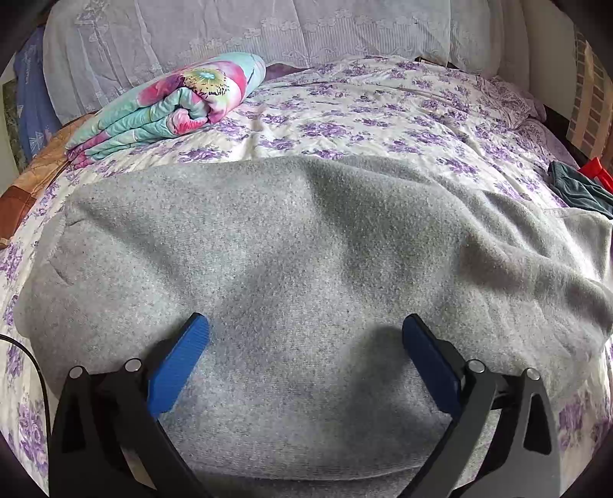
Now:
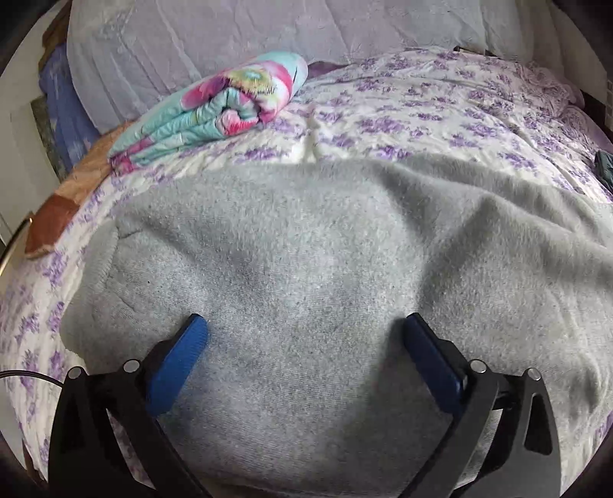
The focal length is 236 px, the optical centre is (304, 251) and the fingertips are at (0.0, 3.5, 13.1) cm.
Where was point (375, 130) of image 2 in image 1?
[316, 133]
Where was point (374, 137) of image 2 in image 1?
[313, 140]
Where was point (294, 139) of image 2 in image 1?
[236, 140]
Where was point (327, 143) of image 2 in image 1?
[266, 146]
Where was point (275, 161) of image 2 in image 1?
[214, 161]
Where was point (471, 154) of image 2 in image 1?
[408, 159]
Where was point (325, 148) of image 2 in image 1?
[264, 150]
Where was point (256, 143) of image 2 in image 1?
[200, 144]
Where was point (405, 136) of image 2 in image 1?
[345, 141]
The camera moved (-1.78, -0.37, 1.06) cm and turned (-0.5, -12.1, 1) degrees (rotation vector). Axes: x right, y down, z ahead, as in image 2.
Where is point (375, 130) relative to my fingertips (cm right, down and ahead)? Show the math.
Match in image 1: (316, 133)
Lens distortion: too large to triangulate
Estimated depth ≈ 27.0 cm
Right of the camera ≈ 9.3 cm
Down from the camera ≈ -15.9 cm
From the fingertips = (right, down, depth) - fingertips = (9.3, -15.9, 27.0) - (0.0, 3.5, 13.1) = (9.3, -19.4, 13.9) cm
If I closed now, would that point be between the fingertips? no
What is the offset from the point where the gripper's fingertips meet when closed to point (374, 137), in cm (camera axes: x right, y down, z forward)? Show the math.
Match in image 1: (313, 140)
Lens distortion: too large to triangulate
Estimated depth ≈ 25.5 cm
Right of the camera ≈ 8.5 cm
Down from the camera ≈ -13.9 cm
From the fingertips = (right, down, depth) - fingertips = (8.5, -13.9, 25.5) - (0.0, 3.5, 13.1) = (8.5, -17.4, 12.4) cm
If I closed now, would that point be between the fingertips? no
